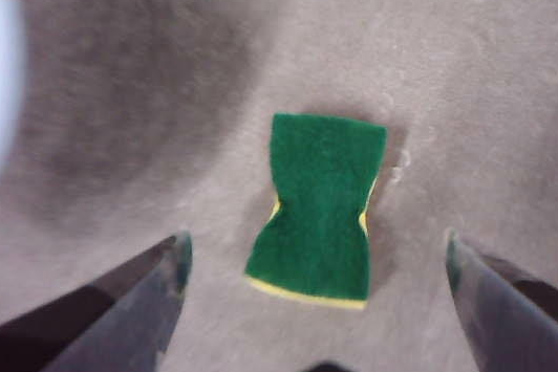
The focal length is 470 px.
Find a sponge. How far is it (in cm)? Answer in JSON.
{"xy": [309, 255], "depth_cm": 25.1}
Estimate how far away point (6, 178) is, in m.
0.308
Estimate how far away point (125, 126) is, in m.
0.311
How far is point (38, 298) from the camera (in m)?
0.288
